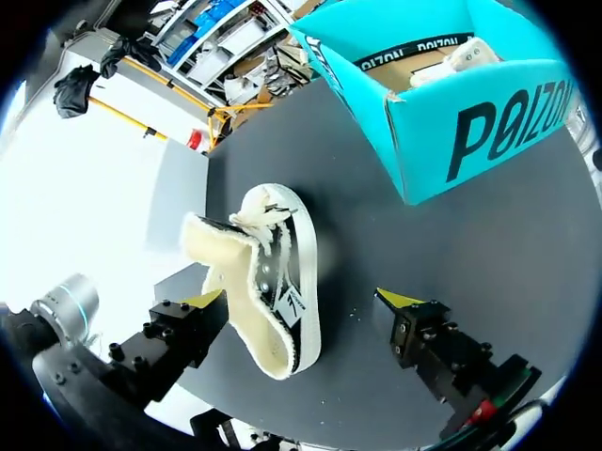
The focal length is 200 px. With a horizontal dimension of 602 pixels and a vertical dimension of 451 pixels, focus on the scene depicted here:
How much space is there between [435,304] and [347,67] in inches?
5.77

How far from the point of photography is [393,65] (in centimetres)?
24.6

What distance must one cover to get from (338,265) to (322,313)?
0.063 m

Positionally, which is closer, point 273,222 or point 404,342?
point 404,342

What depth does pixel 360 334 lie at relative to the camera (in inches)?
7.59

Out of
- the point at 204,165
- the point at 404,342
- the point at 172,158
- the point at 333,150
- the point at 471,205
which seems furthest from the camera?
the point at 204,165

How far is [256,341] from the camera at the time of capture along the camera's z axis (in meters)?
0.207

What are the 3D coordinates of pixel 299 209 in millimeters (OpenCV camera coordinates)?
(-3, -19, 248)

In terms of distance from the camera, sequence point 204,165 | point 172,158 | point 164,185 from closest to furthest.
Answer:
point 164,185
point 172,158
point 204,165

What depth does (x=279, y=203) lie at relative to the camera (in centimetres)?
23.2

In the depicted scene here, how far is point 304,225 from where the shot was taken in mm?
241

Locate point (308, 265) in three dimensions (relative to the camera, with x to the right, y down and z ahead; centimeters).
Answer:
(0.8, 4.8, 22.7)

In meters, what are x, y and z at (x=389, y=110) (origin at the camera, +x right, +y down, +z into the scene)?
(0.045, -0.058, 0.082)

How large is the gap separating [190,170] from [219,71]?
74.51 inches

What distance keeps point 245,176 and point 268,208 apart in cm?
19.1

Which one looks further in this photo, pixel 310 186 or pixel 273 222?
pixel 310 186

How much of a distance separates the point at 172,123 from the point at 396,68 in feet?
7.445

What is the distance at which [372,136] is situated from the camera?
0.602 feet

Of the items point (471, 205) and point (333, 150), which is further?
point (333, 150)

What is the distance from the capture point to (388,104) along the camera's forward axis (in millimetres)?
79

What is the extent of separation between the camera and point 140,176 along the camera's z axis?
1256mm

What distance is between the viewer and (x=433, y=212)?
7.26 inches

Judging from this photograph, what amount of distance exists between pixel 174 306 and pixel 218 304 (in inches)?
1.20
